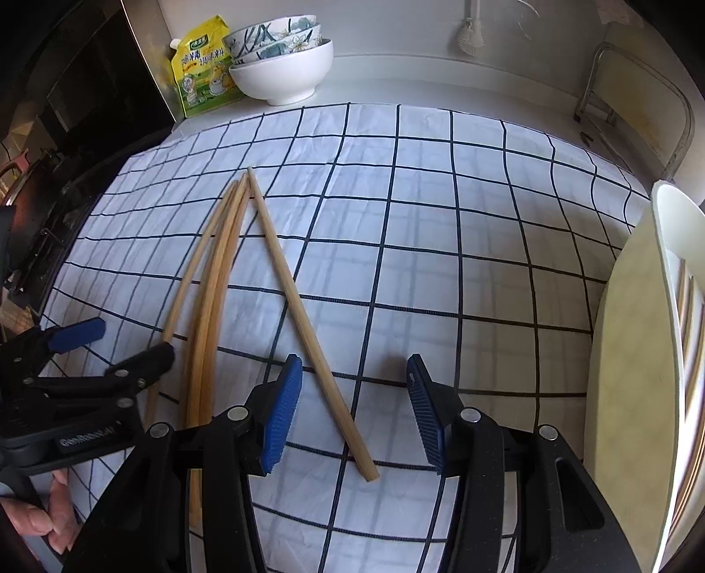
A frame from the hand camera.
Query: Estimate the distance between the camera and the white checked cloth seen at <441, 220>.
Result: 16.5 cm
Query: Estimate the distance between the camera and the single chopstick seen at <304, 317>.
Result: 14.3 cm
Query: Estimate the distance between the camera and the surface at <327, 212>.
Result: 17.6 cm
Query: Estimate the distance between the camera and the surface at <578, 375>.
Result: 11.1 cm
